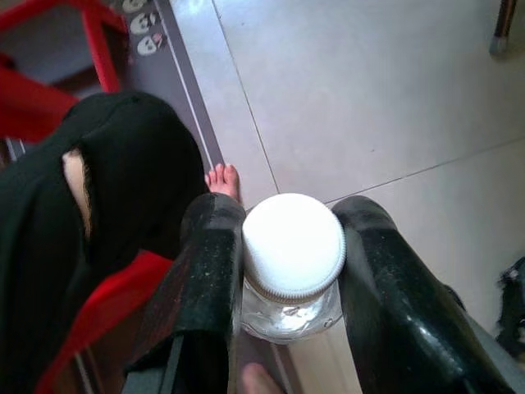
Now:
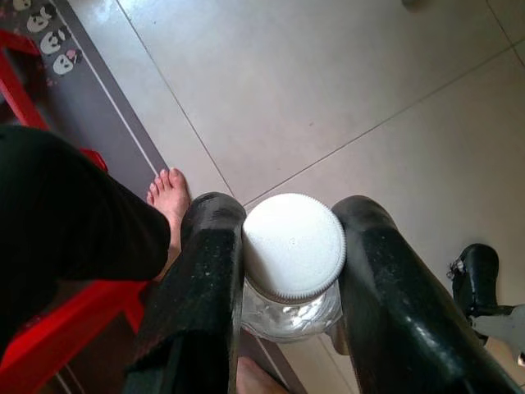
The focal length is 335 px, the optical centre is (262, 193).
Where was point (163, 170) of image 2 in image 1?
[219, 164]
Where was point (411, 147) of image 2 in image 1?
[469, 192]
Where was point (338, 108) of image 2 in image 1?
[403, 140]
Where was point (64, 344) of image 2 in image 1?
[108, 310]
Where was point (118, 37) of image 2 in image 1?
[205, 30]
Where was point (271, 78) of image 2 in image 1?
[343, 97]
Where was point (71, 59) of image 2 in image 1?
[156, 42]
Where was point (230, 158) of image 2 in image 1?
[286, 166]
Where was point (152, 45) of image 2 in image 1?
[235, 44]
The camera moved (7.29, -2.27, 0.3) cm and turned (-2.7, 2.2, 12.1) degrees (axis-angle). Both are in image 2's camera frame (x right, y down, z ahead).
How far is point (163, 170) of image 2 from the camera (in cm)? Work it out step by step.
Match in image 1: (219, 164)
Lens distortion: small
Corrected for the turn = (219, 164) rotated by (2.7, -2.2, -12.1) degrees = (199, 159)
Shift in x = 199 - 163 = 36 px
Pixels from centre = 199 - 262 = -63 px
Depth = (focal length * move right - pixels from centre * move ahead) / shift = (335 * 7.29 - (-63) * 0.3) / 36 = (2442.15 - (-18.9)) / 36 = 2461.05 / 36 = 68.4 cm
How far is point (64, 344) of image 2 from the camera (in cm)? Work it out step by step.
Match in image 1: (108, 310)
Lens distortion: small
Corrected for the turn = (108, 310) rotated by (2.7, -2.2, -12.1) degrees = (122, 325)
Shift in x = 122 - 64 = 58 px
Pixels from centre = 122 - 262 = -140 px
Depth = (focal length * move right - pixels from centre * move ahead) / shift = (335 * 7.29 - (-140) * 0.3) / 58 = (2442.15 - (-42)) / 58 = 2484.15 / 58 = 42.8 cm
